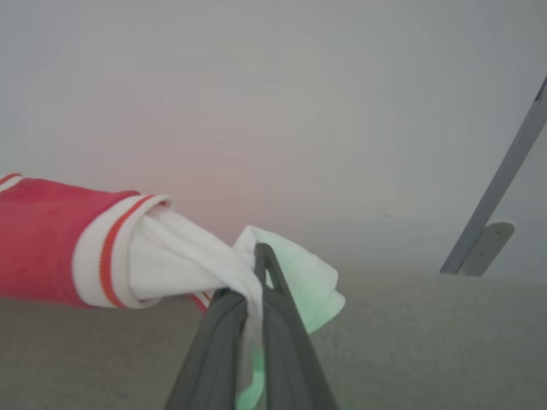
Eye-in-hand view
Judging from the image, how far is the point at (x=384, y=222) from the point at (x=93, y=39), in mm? 388 mm
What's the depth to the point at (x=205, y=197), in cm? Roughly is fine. 37 cm
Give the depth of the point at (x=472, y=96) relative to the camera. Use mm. 279 mm
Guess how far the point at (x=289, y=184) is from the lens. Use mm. 349 mm
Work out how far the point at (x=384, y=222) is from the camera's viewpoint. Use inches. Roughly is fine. 15 in
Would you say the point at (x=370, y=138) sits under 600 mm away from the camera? yes
